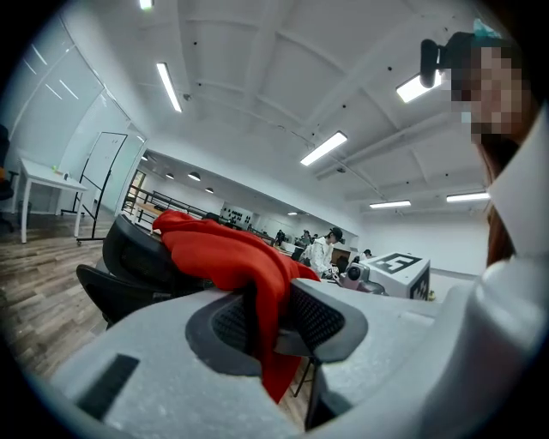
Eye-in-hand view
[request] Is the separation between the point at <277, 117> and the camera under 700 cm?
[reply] Yes
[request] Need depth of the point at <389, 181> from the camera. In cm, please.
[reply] 308.4 cm
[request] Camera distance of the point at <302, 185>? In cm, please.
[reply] 433.7 cm
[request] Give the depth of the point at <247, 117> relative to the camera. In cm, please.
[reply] 300.6 cm
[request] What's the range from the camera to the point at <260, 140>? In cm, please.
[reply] 386.5 cm
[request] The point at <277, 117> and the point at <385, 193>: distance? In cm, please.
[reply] 418.9 cm
